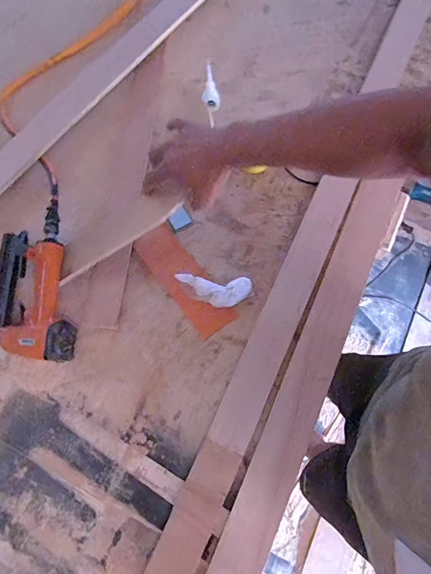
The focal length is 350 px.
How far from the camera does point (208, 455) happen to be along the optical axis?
0.540 m

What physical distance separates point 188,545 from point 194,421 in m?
0.173

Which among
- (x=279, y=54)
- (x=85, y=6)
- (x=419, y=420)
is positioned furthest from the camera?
(x=85, y=6)

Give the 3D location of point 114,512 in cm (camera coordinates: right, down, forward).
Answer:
(-15.2, 34.1, 53.0)

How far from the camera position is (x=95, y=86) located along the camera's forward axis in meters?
0.735

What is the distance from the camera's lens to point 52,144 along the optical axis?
69.4cm

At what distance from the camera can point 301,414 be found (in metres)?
0.561

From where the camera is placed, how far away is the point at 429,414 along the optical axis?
30.2 cm

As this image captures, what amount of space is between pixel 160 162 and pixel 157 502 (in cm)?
51.5

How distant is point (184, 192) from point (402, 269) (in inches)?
47.06

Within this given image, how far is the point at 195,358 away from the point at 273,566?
1.041 metres

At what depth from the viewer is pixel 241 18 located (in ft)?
2.511

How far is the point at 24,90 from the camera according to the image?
2.476 feet

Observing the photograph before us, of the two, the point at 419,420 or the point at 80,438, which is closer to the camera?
the point at 419,420

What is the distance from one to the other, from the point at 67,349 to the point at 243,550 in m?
0.387

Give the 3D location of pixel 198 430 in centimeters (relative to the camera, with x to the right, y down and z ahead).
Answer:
(-2.7, 22.6, 55.1)

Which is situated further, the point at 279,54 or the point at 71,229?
the point at 279,54

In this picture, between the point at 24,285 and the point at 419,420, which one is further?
the point at 24,285

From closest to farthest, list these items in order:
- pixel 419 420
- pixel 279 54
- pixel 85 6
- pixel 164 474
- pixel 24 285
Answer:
pixel 419 420 < pixel 164 474 < pixel 24 285 < pixel 279 54 < pixel 85 6

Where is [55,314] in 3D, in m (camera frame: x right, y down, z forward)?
(-0.266, 0.046, 0.584)

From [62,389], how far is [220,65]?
71.0 centimetres

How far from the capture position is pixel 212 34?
0.759 metres

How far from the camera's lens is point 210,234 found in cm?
64.6
